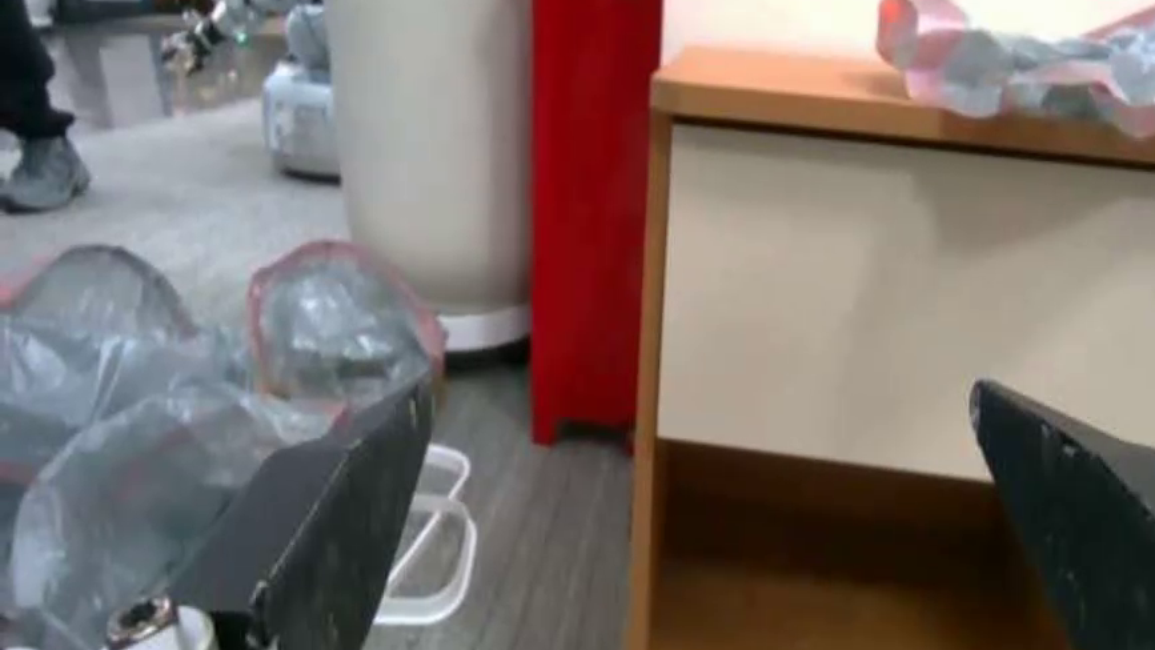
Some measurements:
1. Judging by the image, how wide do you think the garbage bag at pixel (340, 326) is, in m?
0.261 m
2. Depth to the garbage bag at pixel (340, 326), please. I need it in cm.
87.9 cm
